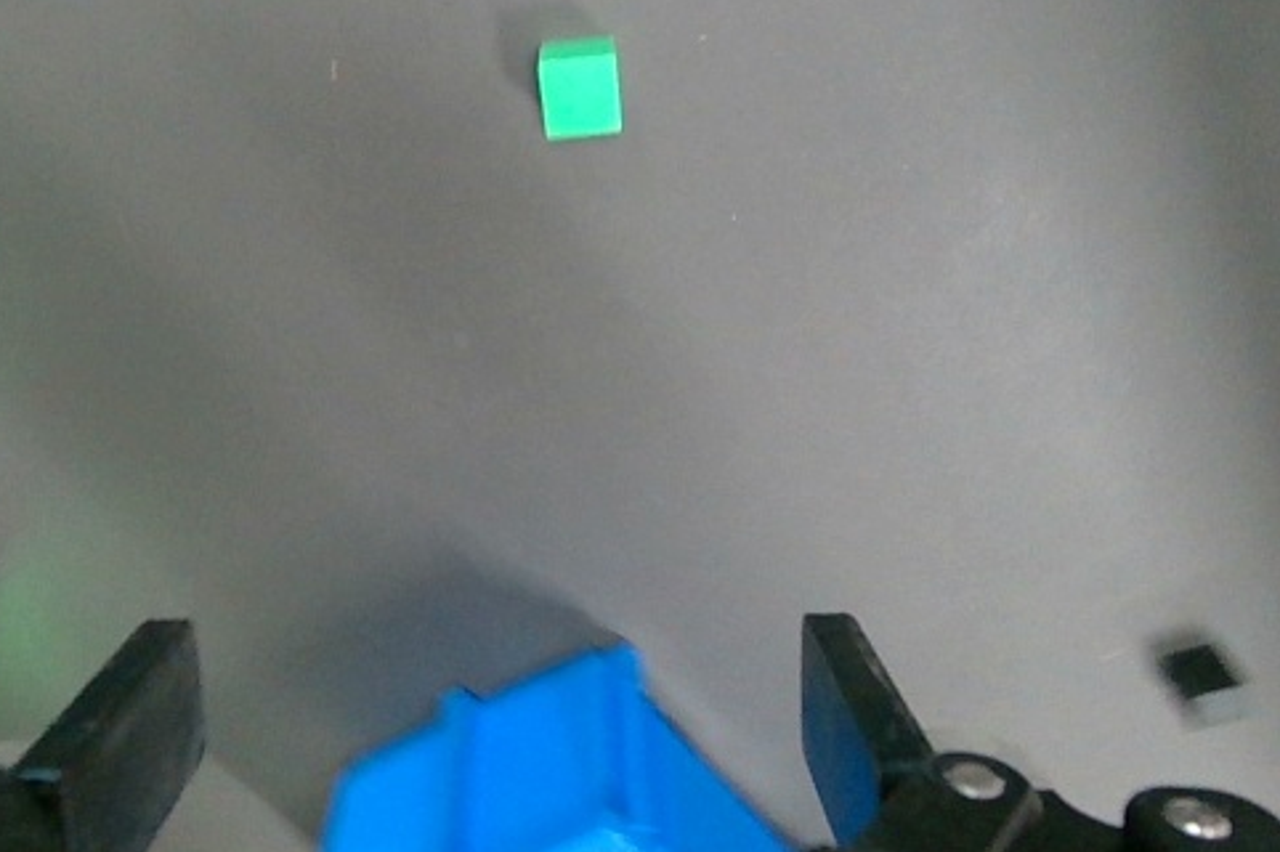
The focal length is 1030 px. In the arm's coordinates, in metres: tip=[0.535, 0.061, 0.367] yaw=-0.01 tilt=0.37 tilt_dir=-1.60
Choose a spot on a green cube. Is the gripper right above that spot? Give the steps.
Green cube: pixel (582, 88)
Where the gripper would land: (547, 90)
Offset right in the image ≈ 0.017 m
Offset up in the image ≈ 0.001 m
Image right, in the arm's axes = (cos(yaw), sin(yaw)) = (cos(-0.01), sin(-0.01)) = (1.000, -0.010)
Image up, in the arm's axes = (-sin(yaw), cos(yaw)) = (0.010, 1.000)
Move = offset right · image right + offset up · image up = 0.017 · (1.000, -0.010) + 0.001 · (0.010, 1.000) = (0.017, 0.001) m
New position = tip + move = (0.535, 0.061) + (0.017, 0.001) = (0.552, 0.062) m
Length of the move = √(0.017² + 0.001²) = 0.017 m
Lined up (within 0.02 m)? 0.017 < 0.02, so yes
